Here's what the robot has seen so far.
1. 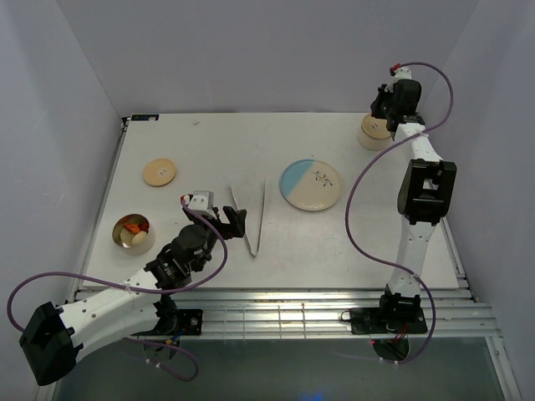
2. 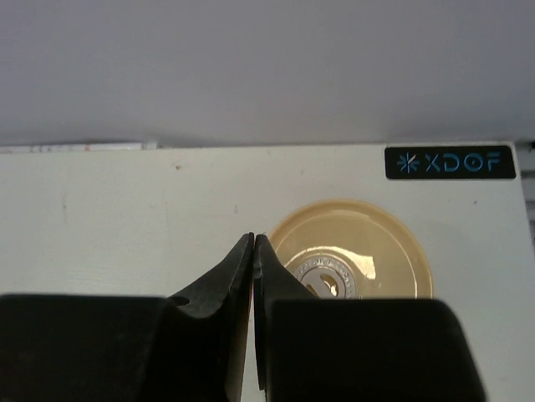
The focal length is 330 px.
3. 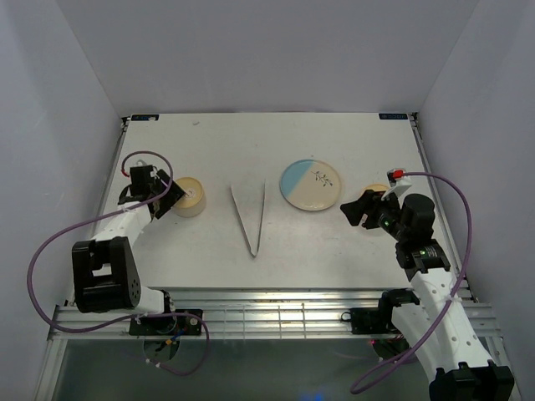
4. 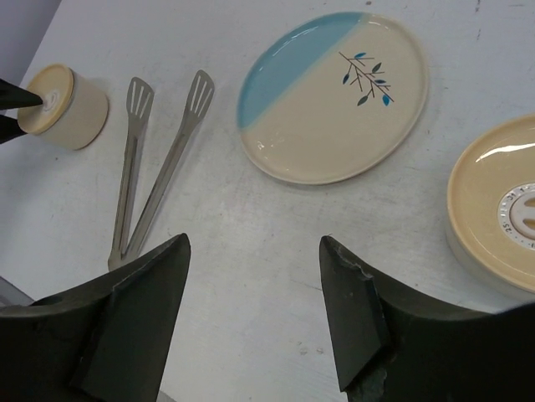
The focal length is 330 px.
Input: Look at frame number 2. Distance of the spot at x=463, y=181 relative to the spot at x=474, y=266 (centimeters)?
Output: ~7.6 cm
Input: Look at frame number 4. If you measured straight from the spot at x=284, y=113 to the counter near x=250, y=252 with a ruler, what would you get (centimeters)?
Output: ~16.0 cm
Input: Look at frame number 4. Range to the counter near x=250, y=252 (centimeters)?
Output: ~34.7 cm
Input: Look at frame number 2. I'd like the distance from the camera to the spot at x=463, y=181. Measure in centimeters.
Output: ~29.2 cm
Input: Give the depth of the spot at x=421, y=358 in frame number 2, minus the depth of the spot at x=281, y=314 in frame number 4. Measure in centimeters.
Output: -28.3 cm
